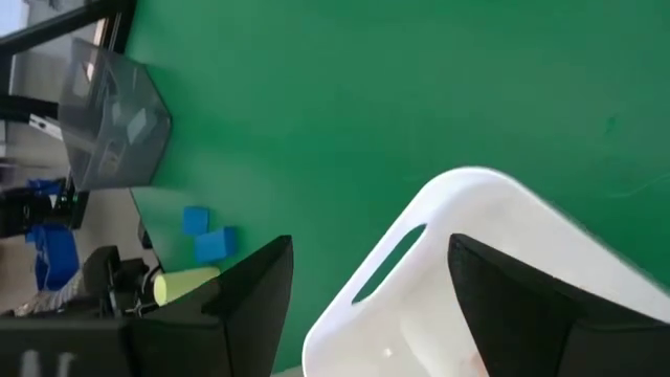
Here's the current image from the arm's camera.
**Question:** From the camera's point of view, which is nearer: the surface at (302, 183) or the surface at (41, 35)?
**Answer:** the surface at (302, 183)

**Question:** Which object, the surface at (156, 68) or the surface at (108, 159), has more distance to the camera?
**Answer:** the surface at (156, 68)

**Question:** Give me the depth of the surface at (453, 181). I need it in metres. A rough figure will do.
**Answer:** 0.12 metres

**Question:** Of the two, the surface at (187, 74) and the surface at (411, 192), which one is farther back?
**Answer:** the surface at (187, 74)

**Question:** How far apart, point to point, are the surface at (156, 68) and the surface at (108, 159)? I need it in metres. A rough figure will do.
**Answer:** 0.15 metres

